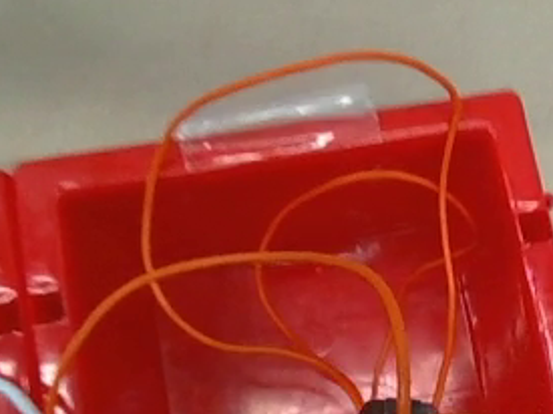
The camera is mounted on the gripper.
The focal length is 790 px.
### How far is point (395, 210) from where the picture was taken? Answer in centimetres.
22 centimetres.

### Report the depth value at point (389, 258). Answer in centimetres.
25 centimetres.

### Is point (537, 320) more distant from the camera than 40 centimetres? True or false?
False.

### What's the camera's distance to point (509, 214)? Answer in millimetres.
180 millimetres.

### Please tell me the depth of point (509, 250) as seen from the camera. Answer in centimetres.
18 centimetres.

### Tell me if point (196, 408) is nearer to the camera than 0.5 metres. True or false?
True.

